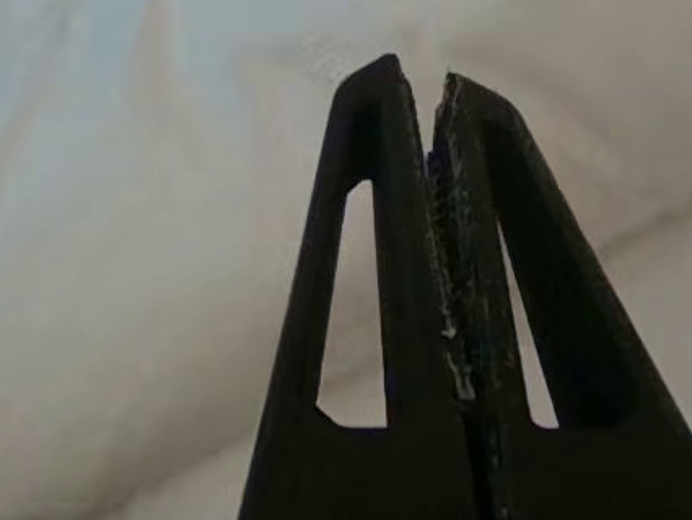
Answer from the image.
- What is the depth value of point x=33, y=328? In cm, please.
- 49 cm.
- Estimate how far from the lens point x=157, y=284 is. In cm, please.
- 47 cm.
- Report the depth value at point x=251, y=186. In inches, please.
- 18 in.
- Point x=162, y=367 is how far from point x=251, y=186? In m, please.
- 0.09 m.
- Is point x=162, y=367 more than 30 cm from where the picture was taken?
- Yes.
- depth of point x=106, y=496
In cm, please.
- 51 cm.
